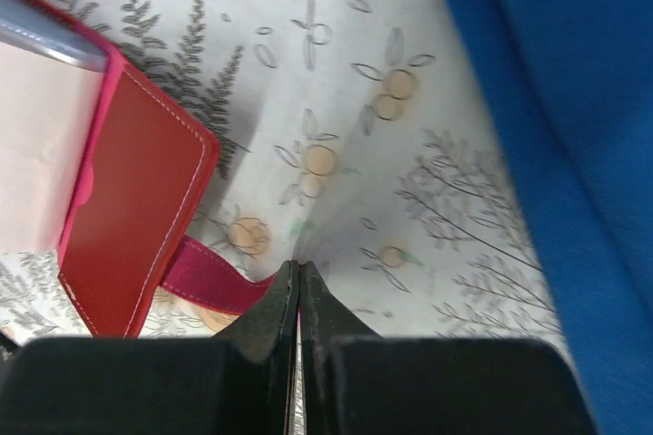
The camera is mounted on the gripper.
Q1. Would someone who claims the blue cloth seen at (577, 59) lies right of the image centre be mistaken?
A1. no

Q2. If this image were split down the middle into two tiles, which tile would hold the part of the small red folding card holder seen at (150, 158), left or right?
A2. left

